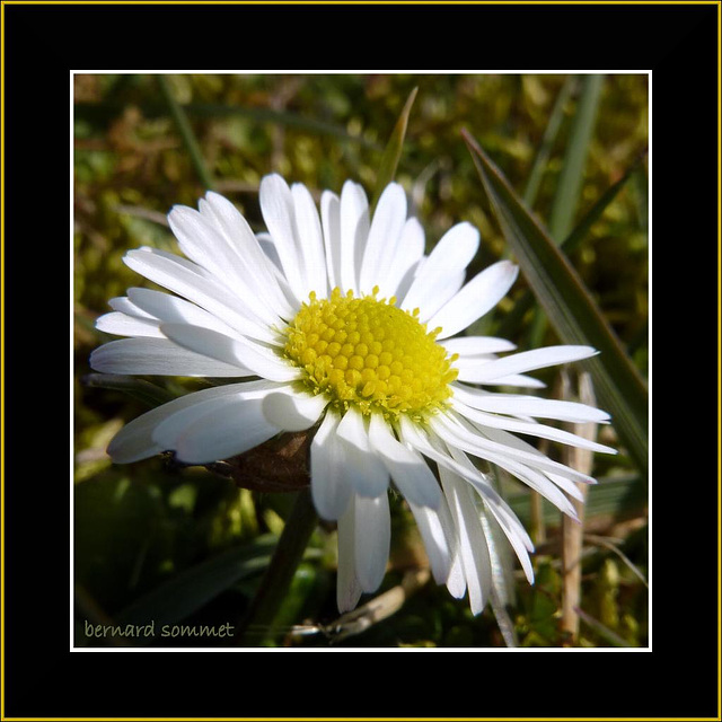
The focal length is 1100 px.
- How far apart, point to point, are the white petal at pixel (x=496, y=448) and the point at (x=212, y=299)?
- roughly 13 millimeters
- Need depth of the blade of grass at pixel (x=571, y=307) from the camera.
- 54 millimeters from the camera.
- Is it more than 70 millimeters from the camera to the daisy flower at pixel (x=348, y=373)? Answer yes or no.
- no
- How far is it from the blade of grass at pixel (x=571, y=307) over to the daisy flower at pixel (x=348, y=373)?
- The distance is about 14 millimeters.
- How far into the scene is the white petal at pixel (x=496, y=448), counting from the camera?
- The depth is 44 millimeters.
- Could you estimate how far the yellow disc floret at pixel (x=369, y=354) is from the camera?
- It's roughly 46 millimeters from the lens.
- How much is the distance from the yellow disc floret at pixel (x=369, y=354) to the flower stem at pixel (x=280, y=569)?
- That's roughly 10 millimeters.
